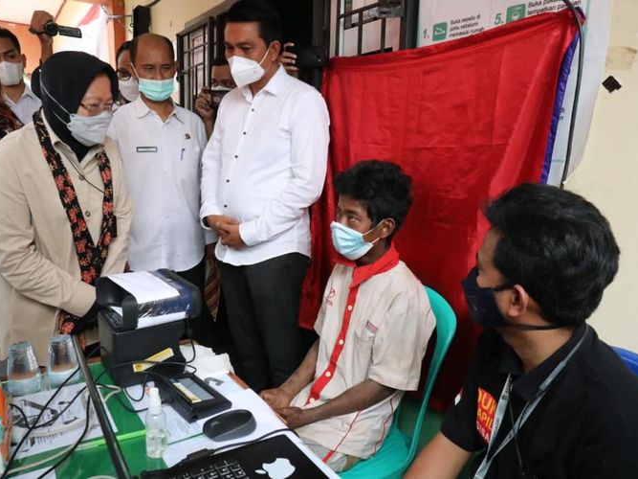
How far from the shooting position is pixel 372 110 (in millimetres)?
1913

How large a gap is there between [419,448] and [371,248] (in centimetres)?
81

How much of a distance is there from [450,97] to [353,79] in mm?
515

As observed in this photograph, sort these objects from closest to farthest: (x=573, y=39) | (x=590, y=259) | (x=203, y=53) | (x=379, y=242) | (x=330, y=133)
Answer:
(x=590, y=259) < (x=573, y=39) < (x=379, y=242) < (x=330, y=133) < (x=203, y=53)

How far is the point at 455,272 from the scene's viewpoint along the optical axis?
162 cm

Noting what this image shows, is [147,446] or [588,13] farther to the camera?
[588,13]

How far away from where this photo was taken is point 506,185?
4.74 feet

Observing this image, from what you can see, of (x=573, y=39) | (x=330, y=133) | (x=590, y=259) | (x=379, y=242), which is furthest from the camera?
(x=330, y=133)

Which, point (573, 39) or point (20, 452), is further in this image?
point (573, 39)

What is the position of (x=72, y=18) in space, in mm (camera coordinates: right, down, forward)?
(-3490, -3117, 6815)

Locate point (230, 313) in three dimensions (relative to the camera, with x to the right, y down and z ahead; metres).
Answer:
(-0.40, 0.33, 2.18)

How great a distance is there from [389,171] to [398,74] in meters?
0.44

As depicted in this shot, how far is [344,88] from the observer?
2.05 m

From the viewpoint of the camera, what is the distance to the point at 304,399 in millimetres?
1578

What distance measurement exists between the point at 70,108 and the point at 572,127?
1.52m

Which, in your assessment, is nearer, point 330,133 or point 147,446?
point 147,446

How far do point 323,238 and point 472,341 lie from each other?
0.84 metres

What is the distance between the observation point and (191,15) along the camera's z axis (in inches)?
156

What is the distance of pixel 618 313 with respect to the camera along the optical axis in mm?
1326

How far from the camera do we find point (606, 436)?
2.59 ft

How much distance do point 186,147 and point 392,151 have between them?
102 centimetres

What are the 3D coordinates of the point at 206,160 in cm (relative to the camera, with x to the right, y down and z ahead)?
(-52, -36, 222)

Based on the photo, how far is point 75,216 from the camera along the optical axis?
1.59 m
